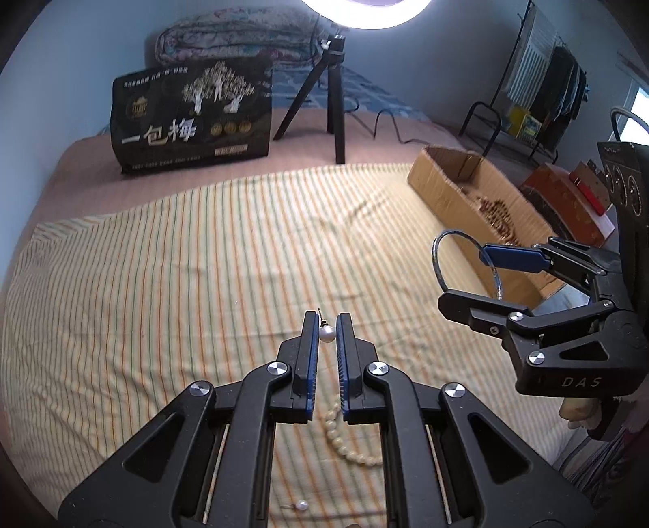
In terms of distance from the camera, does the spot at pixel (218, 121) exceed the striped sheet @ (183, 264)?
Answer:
Yes
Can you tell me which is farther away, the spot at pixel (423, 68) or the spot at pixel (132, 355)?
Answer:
The spot at pixel (423, 68)
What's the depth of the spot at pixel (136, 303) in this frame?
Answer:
17.2 cm
